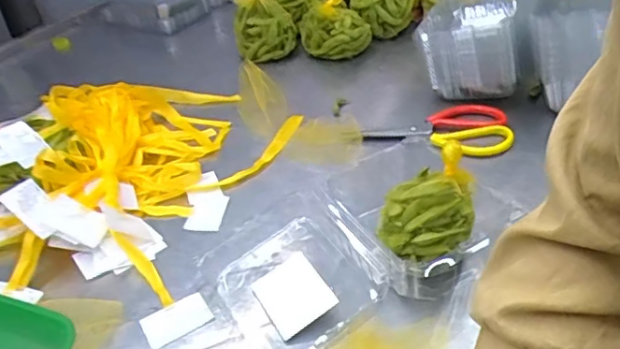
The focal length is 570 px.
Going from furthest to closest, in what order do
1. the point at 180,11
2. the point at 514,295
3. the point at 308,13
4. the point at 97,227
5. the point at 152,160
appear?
1. the point at 180,11
2. the point at 308,13
3. the point at 152,160
4. the point at 97,227
5. the point at 514,295

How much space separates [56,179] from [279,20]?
0.46 m

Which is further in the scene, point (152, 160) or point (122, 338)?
point (152, 160)

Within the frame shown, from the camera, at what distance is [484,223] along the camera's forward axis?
24.28 inches

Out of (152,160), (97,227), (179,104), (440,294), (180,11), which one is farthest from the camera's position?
(180,11)

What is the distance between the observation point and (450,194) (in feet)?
1.73

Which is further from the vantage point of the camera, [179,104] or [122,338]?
[179,104]

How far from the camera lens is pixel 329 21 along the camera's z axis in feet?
3.05

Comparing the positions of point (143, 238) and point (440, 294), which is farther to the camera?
point (143, 238)

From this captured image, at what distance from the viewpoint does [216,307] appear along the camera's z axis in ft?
1.80

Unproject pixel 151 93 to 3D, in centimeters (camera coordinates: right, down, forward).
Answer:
(-22.4, -11.6, 82.6)

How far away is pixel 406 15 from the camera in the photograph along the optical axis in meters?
0.99

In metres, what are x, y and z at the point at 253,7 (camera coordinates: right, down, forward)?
(-0.090, -0.269, 0.925)

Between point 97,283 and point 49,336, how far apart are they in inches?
7.49

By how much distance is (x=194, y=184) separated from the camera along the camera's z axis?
2.316ft

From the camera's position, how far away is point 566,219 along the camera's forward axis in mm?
307

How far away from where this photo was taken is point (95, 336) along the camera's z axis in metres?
0.54

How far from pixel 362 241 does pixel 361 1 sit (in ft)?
1.81

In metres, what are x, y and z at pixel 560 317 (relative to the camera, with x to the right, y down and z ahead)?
(0.139, 0.080, 0.306)

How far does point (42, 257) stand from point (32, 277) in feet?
0.08

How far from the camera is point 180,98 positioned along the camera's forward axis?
85.6 cm

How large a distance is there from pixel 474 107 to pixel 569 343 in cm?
52.9

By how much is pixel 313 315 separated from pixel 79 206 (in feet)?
0.91
